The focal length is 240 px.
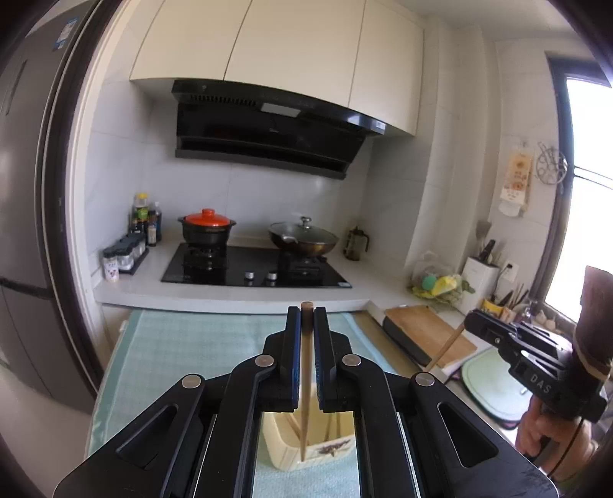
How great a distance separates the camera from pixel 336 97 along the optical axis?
0.780m

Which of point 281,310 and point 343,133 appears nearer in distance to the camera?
point 281,310

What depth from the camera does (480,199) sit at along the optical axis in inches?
32.74

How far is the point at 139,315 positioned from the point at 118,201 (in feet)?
1.599

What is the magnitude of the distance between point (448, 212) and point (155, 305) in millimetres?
1270

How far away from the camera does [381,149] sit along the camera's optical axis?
1.211m

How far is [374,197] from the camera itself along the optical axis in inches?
49.80

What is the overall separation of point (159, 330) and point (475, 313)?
28.37 inches

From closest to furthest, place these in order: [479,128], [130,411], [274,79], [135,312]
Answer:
[130,411], [135,312], [274,79], [479,128]

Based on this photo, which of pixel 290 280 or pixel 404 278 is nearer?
pixel 290 280

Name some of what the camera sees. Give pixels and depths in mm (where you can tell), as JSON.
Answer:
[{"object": "teal mat", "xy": [184, 355], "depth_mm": 514}, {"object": "orange-lidded pot", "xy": [206, 230], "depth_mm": 851}, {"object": "black hob", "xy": [253, 269]}, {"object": "wooden chopstick", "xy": [305, 384]}, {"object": "cream utensil holder", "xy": [310, 456], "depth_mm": 271}, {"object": "wok", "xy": [303, 238], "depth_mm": 945}]

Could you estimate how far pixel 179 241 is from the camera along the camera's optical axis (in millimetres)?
1103

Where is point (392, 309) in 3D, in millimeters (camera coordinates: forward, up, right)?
(812, -204, 321)

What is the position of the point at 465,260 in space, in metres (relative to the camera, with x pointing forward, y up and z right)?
(0.920, -0.032, 0.751)

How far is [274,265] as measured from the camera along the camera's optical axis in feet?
3.443

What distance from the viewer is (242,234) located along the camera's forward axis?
4.097 feet

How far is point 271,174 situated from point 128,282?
86.2 centimetres

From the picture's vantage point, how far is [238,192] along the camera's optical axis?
1163 millimetres
